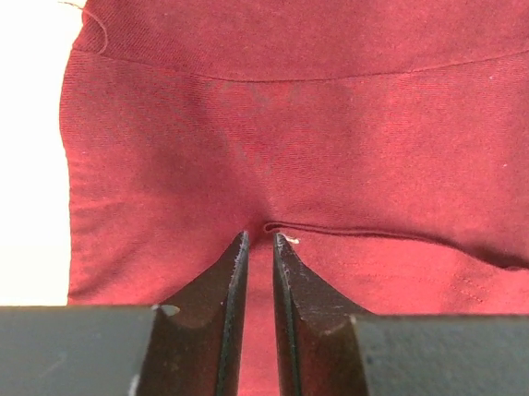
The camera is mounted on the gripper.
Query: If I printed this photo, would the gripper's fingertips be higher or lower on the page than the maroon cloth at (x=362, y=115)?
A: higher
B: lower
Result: B
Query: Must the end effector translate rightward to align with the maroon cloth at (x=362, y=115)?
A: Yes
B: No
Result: A
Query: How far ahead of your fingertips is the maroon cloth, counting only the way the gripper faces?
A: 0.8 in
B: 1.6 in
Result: B
